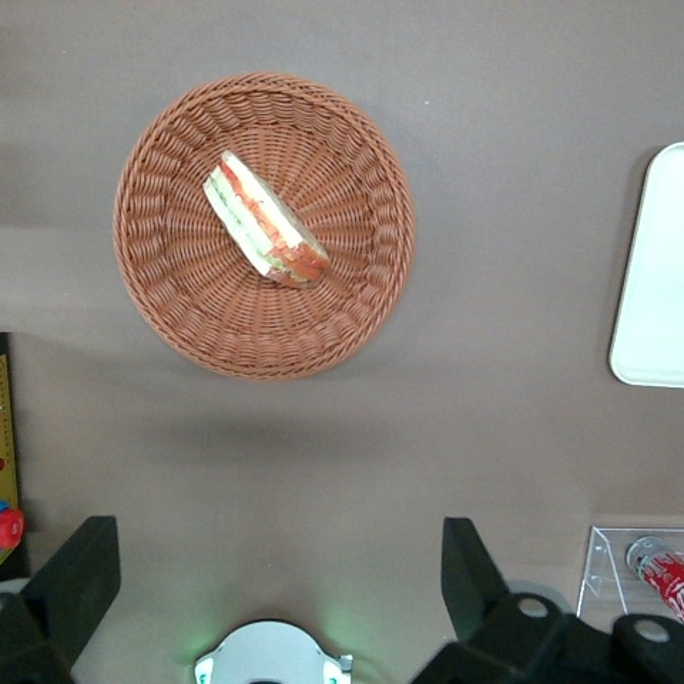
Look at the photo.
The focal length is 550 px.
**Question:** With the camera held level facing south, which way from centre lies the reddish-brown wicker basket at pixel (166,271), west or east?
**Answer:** east

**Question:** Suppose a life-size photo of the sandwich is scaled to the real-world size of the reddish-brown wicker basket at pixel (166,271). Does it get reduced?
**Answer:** no

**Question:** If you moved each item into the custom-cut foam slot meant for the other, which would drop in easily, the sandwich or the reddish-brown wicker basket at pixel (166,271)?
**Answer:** the sandwich

